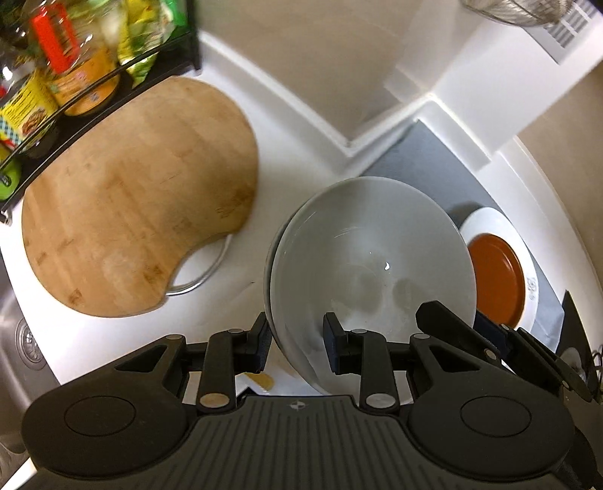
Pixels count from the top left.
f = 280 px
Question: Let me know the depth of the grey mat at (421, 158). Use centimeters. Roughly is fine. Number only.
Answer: 36

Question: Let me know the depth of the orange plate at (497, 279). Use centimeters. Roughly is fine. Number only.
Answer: 34

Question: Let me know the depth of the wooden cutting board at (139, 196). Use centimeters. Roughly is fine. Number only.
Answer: 27

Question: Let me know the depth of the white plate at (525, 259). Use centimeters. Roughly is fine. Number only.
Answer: 34

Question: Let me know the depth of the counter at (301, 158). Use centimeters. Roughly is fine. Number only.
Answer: 33

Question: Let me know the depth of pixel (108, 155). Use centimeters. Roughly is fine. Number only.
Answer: 28

